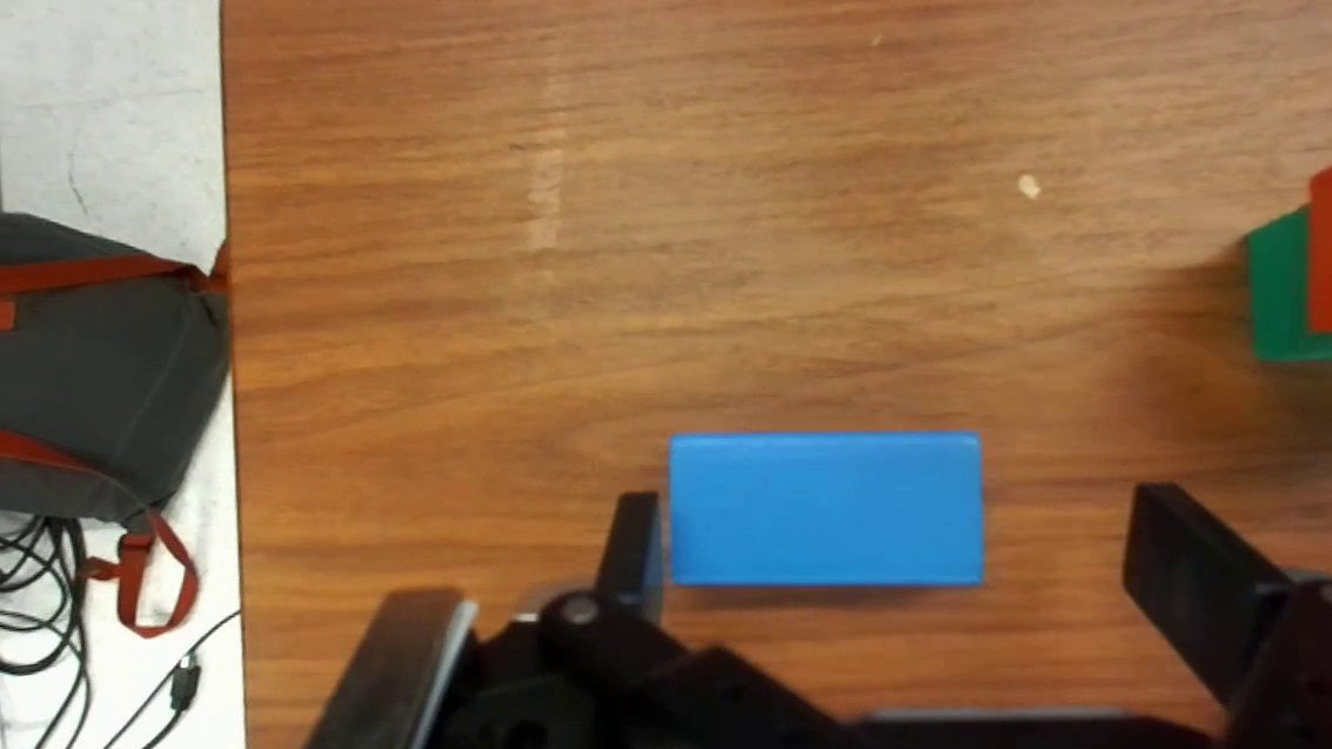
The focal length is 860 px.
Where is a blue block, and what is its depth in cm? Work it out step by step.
Position in the image: (828, 508)
Edges: (826, 433), (826, 586)
Span in the image = 586 - 433 = 153 px
Actual span ≈ 3.0 cm
Depth = focal length · actual span / span in the image = 860 · 3.0 / 153 = 16.9 cm
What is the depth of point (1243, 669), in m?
0.126
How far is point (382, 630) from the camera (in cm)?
10.6
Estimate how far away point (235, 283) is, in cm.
20.3
